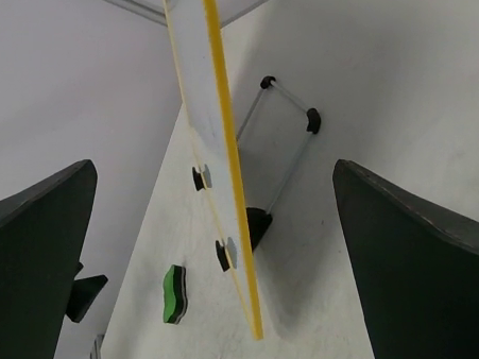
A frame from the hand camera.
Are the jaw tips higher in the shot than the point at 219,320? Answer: yes
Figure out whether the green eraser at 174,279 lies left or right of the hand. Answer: left
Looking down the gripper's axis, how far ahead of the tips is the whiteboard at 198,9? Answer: ~10.9 cm
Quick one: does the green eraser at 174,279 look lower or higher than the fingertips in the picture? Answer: lower
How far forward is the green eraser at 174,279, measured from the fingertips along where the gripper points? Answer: ~10.8 cm
